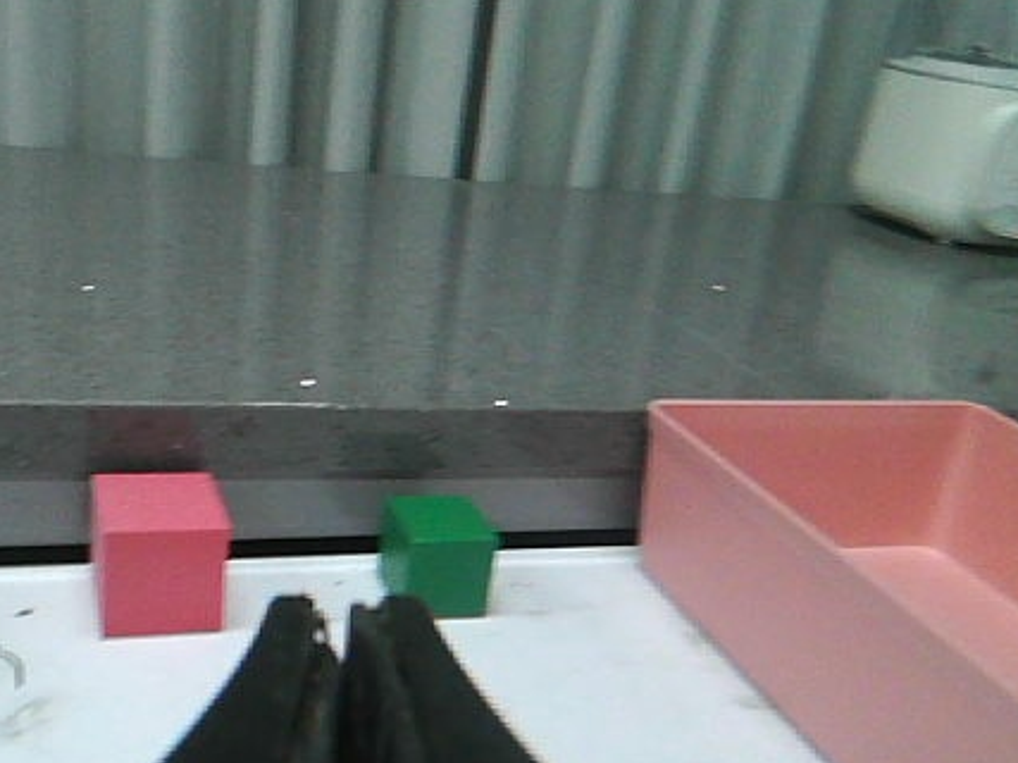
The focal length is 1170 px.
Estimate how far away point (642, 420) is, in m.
0.676
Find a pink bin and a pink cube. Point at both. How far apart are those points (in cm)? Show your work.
Pink bin: at (899, 563), depth: about 73.6 cm
Pink cube: at (158, 525), depth: about 55.1 cm
Difference in the image plane: about 43.5 cm
Depth difference = 73.6 - 55.1 = 18.5 cm
Distance = sqrt(difference in the image plane^2 + depth difference^2) = sqrt(43.5^2 + 18.5^2) = 47.3 cm
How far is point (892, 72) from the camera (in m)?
1.268
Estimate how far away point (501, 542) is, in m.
0.700
